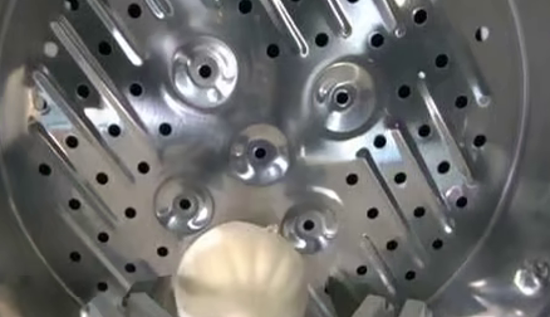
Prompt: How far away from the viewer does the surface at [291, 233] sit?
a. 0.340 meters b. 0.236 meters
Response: b

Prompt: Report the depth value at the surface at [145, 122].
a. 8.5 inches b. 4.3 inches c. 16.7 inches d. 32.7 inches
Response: a

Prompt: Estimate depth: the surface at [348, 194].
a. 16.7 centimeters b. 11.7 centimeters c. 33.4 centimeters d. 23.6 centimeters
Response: d

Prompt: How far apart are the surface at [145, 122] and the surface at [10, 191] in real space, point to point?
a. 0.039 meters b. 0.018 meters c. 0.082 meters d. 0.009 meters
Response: c

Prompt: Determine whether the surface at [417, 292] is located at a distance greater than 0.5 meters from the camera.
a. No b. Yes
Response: a

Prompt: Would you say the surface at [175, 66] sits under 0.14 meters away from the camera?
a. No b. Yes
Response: a

